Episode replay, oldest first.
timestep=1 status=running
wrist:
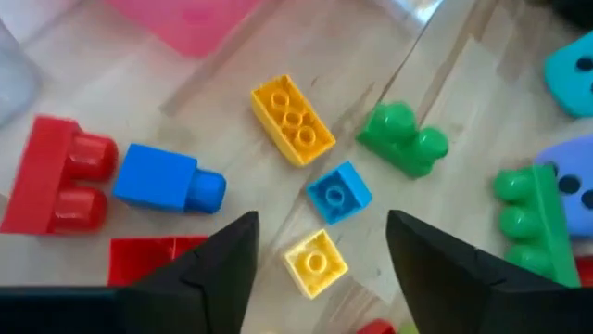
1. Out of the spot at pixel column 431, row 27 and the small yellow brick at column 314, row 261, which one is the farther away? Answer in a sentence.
I think the spot at pixel column 431, row 27.
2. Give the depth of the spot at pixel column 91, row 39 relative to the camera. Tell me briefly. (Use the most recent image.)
0.210 metres, roughly.
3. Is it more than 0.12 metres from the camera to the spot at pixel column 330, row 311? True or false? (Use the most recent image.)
True.
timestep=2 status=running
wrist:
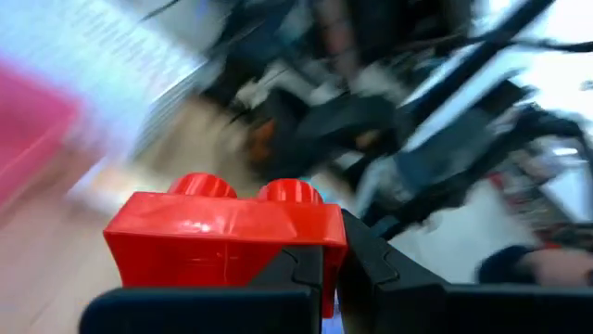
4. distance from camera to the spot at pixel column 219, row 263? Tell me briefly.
Approximately 0.079 metres.
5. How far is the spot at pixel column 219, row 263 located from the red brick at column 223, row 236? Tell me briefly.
Estimated: 0.008 metres.
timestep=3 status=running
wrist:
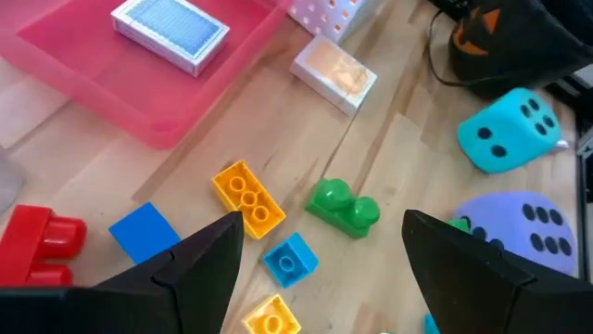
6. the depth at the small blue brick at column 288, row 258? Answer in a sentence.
I'd say 0.242 metres.
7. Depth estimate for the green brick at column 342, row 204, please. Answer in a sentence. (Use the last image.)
That's 0.270 metres.
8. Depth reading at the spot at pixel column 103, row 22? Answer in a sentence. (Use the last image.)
I'd say 0.293 metres.
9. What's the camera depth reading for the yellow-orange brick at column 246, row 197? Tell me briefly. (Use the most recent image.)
0.258 metres from the camera.
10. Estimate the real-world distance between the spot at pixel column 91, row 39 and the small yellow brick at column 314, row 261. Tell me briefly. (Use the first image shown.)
Looks like 0.219 metres.
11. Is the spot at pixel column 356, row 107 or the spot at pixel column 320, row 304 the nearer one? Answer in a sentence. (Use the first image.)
That's the spot at pixel column 320, row 304.
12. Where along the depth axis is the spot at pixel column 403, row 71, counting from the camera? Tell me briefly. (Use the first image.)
0.280 metres from the camera.
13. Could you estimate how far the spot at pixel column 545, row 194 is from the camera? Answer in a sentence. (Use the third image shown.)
It's about 0.432 metres away.
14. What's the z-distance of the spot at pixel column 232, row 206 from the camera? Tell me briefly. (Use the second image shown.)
Estimated at 0.087 metres.
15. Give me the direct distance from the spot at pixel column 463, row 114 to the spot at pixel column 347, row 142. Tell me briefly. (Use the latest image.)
0.214 metres or so.
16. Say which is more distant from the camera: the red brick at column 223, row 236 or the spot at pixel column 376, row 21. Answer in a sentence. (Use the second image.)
That's the spot at pixel column 376, row 21.
